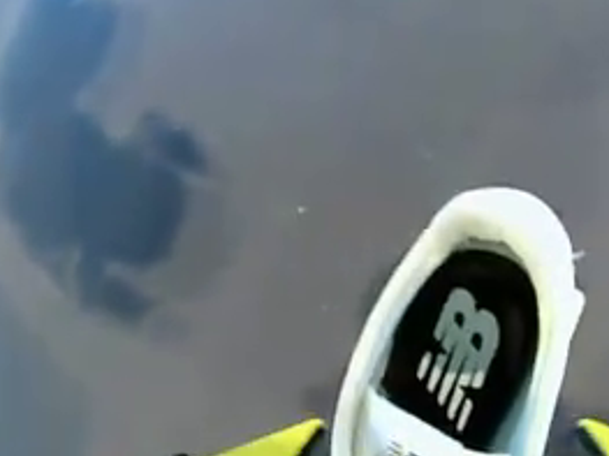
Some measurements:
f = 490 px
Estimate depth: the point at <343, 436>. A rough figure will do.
16 centimetres
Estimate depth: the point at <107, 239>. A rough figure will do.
33 centimetres
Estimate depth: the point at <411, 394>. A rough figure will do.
21 centimetres
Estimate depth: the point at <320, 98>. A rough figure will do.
30 centimetres
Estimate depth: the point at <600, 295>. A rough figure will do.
22 centimetres
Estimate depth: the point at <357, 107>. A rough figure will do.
29 centimetres
